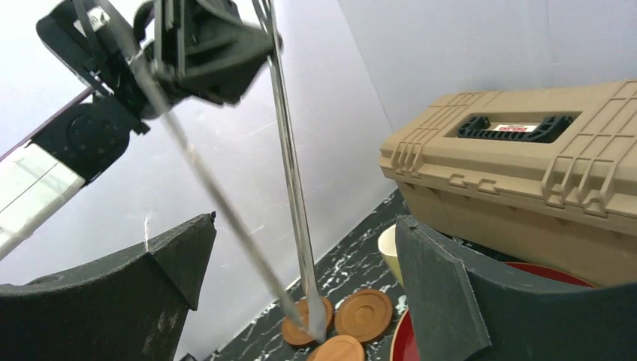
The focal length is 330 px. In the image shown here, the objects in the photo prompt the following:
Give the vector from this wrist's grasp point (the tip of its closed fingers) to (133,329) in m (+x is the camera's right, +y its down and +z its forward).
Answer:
(-0.041, 0.020, -0.065)

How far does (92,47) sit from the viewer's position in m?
0.29

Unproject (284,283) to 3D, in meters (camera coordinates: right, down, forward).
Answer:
(-0.085, 0.244, 0.800)

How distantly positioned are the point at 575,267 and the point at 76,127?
0.60 meters

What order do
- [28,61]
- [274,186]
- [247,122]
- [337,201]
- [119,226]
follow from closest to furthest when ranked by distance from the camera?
[28,61], [119,226], [247,122], [274,186], [337,201]

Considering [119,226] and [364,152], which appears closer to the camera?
[119,226]

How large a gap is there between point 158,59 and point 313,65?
543 mm

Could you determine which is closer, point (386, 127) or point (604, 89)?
point (604, 89)

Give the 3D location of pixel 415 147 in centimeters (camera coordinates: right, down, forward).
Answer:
(16.2, -6.1, 55.1)

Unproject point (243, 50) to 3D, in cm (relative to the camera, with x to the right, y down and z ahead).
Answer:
(-5.6, -9.8, 23.9)

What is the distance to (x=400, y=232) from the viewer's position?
140 millimetres

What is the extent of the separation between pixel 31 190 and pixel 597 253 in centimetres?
60.0

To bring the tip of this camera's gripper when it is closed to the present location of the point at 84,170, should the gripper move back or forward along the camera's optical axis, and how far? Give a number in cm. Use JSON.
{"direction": "forward", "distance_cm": 14.1}

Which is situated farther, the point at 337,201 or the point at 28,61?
the point at 337,201

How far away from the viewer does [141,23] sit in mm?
297

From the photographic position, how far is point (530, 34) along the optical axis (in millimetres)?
531

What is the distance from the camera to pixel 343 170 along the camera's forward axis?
2.772ft

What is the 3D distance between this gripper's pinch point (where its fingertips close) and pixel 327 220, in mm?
696

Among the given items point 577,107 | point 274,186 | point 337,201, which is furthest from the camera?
point 337,201

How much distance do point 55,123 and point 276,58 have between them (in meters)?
0.20

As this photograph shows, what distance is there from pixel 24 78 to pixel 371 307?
67.8 centimetres

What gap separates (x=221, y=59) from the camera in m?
0.25

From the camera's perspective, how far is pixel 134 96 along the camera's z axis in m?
0.31

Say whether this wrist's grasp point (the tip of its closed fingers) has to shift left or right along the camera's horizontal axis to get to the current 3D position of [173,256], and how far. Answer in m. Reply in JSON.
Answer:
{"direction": "left", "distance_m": 0.041}

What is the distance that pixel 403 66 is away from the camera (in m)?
0.76

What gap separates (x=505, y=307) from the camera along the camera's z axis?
0.06 m

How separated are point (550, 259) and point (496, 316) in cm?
50.2
